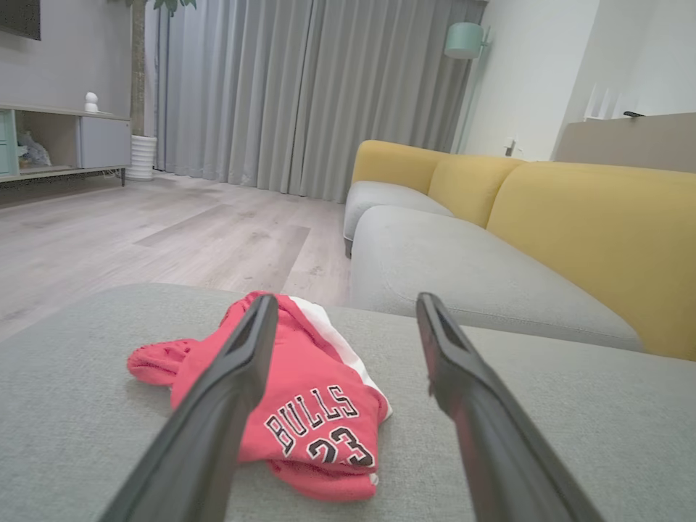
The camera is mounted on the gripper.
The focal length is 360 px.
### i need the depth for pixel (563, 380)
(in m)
0.37 meters

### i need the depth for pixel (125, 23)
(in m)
2.78 meters

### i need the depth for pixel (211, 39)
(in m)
3.29 meters

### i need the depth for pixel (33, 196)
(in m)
1.98 meters

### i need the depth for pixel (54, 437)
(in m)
0.21 meters

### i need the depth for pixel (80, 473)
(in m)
0.19 meters

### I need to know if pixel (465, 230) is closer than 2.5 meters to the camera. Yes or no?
yes

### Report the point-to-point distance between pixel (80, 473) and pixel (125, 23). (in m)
3.65 meters

